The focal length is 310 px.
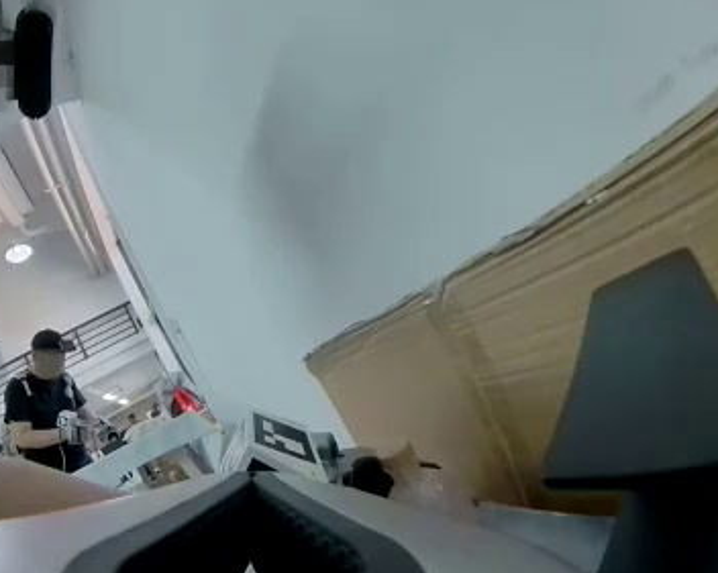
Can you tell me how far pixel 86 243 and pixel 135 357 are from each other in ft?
8.255

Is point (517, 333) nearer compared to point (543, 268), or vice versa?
point (543, 268)

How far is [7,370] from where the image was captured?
335.1 cm

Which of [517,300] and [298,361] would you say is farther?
[298,361]

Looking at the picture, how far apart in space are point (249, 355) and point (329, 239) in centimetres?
53.3

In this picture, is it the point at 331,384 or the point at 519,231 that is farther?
the point at 331,384

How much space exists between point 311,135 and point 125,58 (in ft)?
2.364

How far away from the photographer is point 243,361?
0.842 m

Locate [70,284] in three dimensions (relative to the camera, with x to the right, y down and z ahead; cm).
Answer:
(-559.5, -22.7, 437.3)

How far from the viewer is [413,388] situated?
12.90 inches

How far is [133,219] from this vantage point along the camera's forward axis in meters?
1.265

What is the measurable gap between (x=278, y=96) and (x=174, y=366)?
5.116m

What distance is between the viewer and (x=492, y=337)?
0.240 metres

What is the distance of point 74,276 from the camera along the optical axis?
4.434m

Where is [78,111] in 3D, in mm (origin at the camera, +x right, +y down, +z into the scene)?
(-1592, -1177, 1273)

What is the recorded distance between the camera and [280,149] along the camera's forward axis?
0.359 meters

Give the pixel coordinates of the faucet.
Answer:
(651, 425)

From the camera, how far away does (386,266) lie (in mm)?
321
